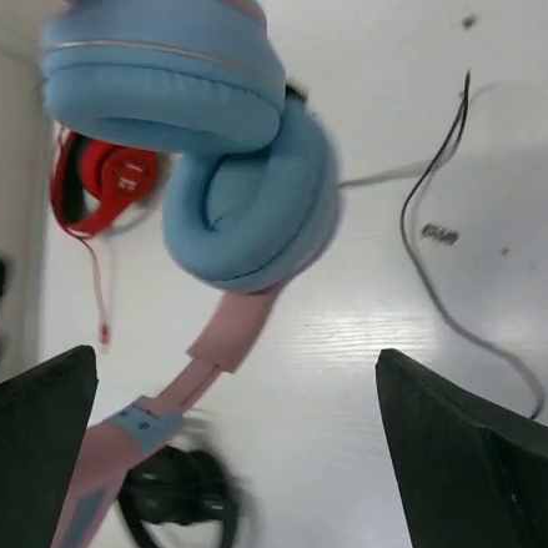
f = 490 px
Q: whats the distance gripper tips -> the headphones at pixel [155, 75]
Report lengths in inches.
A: About 3.7 in.
